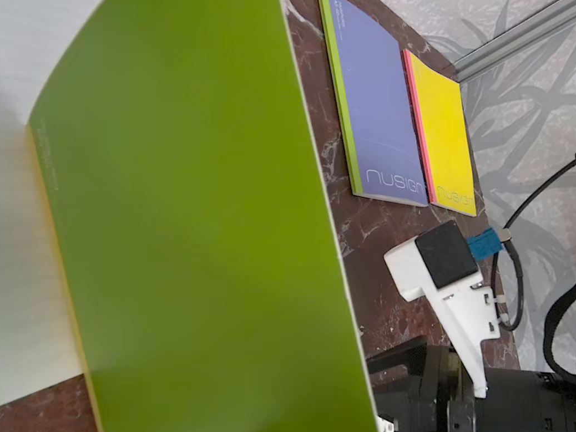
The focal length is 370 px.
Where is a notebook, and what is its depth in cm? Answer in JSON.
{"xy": [360, 45], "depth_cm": 41.7}
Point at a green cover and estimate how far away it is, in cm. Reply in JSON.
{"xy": [172, 128], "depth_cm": 10.2}
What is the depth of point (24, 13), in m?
0.18
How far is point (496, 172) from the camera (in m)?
0.72
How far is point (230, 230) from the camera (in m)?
0.09
